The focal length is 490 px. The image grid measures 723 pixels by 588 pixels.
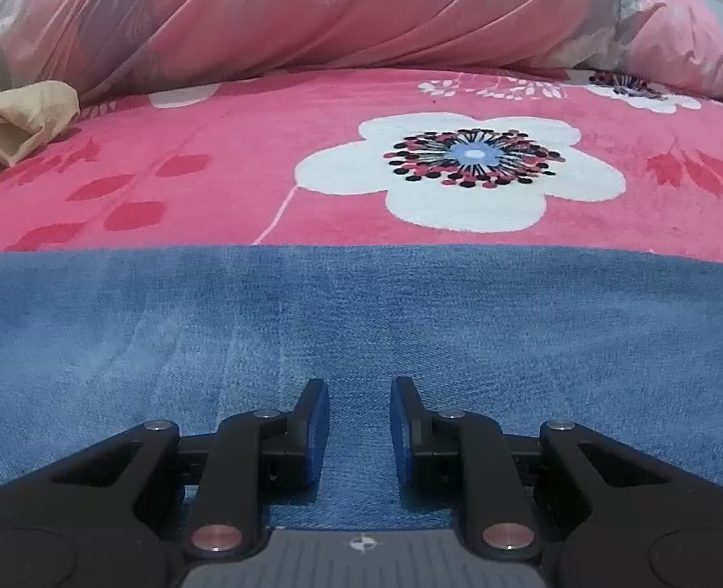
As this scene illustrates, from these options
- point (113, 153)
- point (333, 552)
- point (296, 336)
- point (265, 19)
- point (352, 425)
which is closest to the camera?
point (333, 552)

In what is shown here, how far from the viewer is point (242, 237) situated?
0.889 ft

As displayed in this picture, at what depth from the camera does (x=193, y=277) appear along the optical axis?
20.2 centimetres

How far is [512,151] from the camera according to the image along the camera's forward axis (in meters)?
0.361

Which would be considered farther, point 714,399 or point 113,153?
point 113,153

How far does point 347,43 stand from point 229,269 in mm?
453

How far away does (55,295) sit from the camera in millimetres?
194

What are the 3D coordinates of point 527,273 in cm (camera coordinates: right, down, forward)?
(6.9, -0.8, 20.0)

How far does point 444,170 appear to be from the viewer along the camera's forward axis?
1.094ft

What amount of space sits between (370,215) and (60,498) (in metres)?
0.241

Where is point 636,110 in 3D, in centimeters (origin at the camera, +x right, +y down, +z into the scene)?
(32.0, -21.0, 48.9)

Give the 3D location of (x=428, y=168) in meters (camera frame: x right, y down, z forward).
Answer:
(0.046, -0.086, 0.334)

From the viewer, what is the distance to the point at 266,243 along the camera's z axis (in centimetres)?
26.2

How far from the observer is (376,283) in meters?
0.197

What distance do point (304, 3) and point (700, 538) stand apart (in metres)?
0.585

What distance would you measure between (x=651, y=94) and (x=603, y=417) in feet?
2.022

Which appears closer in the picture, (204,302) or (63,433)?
(63,433)

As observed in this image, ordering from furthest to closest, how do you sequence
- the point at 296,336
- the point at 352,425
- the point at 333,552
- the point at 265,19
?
1. the point at 265,19
2. the point at 296,336
3. the point at 352,425
4. the point at 333,552

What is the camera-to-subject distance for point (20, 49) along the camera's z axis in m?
0.455

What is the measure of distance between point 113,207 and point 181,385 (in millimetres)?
218

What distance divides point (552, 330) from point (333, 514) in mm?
108

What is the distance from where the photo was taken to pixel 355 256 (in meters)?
0.211

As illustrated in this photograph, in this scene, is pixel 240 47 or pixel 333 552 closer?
pixel 333 552
